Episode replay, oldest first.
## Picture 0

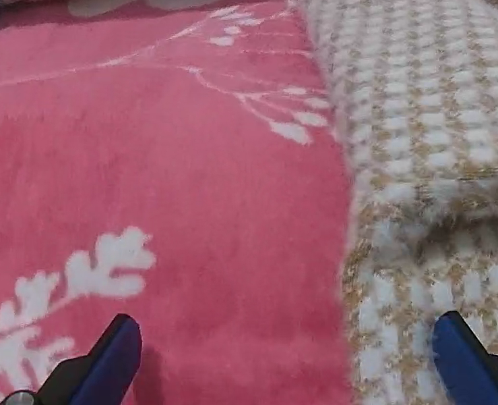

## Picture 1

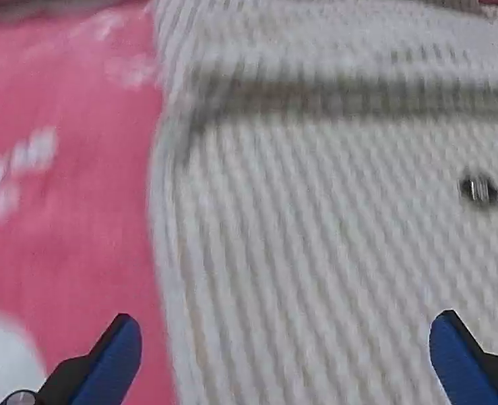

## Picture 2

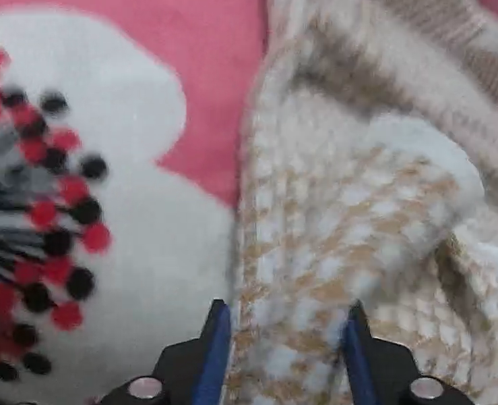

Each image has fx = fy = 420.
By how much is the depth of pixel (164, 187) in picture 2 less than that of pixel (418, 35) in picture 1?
14.2 centimetres
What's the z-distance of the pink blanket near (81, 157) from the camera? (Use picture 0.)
18.3 centimetres
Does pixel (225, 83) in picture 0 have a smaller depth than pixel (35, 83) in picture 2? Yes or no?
no
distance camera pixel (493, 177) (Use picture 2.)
28.5 centimetres
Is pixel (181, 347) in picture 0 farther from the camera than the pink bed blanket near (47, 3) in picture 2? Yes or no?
no
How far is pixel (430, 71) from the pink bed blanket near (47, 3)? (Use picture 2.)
29.1 centimetres
